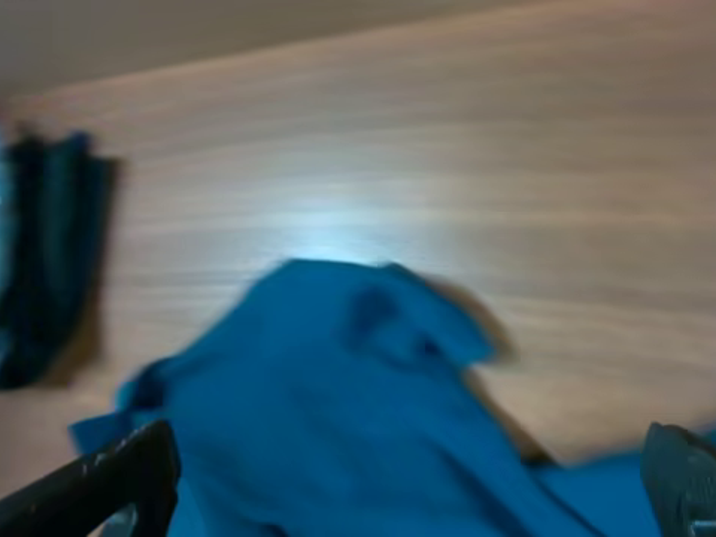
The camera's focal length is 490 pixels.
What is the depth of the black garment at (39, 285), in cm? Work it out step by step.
Actual span ≈ 26.5 cm
Edge pixels: (23, 385), (64, 141)
Apparent span = √((64 - 23)² + (385 - 141)²) = 247 px
Depth = focal length × actual span / apparent span = 490 × 26.5 / 247 = 52.6 cm
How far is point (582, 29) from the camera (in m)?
0.355
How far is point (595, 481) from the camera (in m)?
0.295
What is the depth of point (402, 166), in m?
0.399
